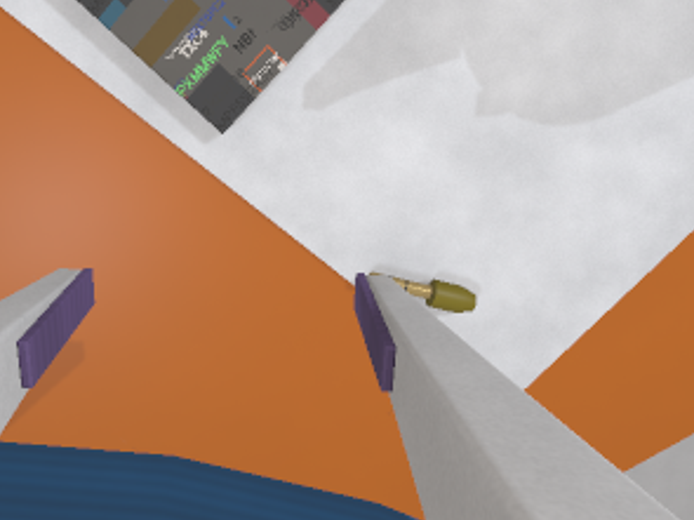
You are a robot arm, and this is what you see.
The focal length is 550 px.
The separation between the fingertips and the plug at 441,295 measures 5.7 in.
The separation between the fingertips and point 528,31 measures 7.0 in.
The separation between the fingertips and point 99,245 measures 5.6 in.
